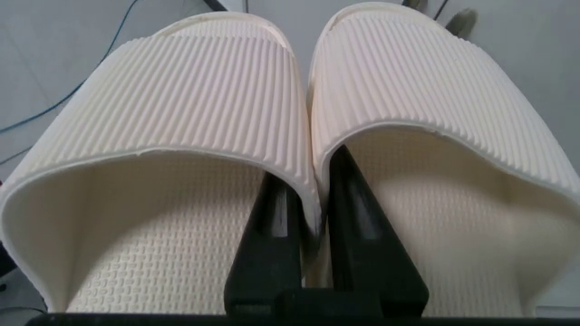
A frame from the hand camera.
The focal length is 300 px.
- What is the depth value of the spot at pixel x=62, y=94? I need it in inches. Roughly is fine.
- Approximately 40 inches
